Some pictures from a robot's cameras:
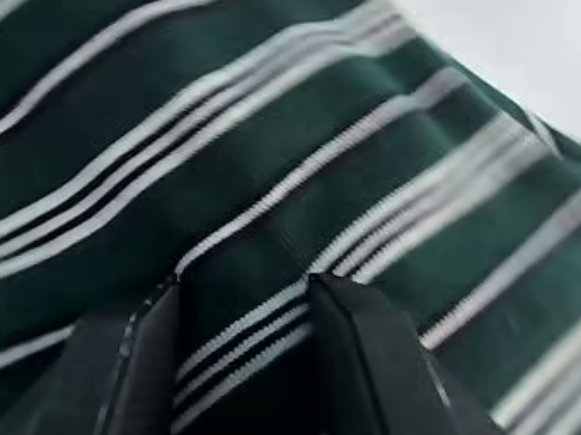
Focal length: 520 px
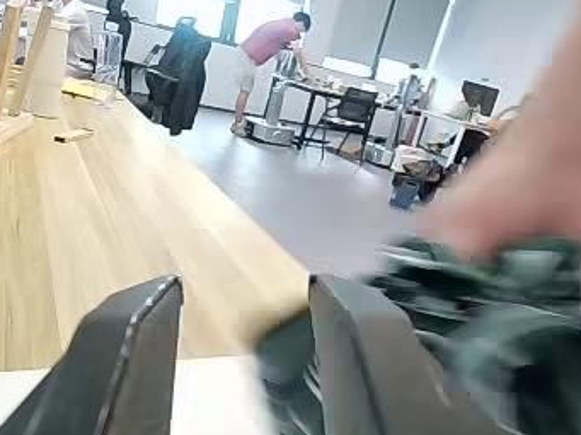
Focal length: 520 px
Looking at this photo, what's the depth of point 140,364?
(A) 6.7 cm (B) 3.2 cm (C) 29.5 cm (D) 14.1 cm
(A)
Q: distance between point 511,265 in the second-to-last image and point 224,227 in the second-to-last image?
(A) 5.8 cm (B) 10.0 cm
(A)
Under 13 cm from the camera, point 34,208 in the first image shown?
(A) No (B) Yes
(B)
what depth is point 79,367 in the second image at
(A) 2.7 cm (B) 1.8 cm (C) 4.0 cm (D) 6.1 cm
(D)
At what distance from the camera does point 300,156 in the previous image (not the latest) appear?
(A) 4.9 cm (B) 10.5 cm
(B)
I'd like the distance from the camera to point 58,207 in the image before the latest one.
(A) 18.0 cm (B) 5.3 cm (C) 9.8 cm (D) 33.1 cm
(C)
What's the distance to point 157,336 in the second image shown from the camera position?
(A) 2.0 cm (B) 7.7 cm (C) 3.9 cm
(B)
